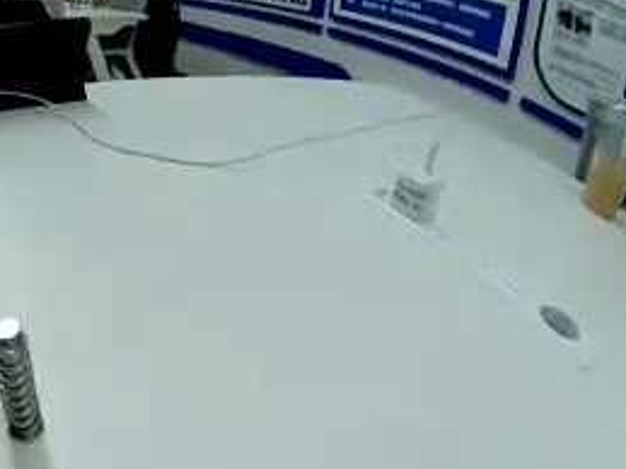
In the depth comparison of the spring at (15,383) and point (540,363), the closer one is the spring at (15,383).
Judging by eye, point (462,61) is 225.2 centimeters from the camera.
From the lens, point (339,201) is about 46.2 centimeters away.
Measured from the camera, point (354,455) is 21.4 centimeters away.
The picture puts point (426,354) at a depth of 29.4 centimeters.
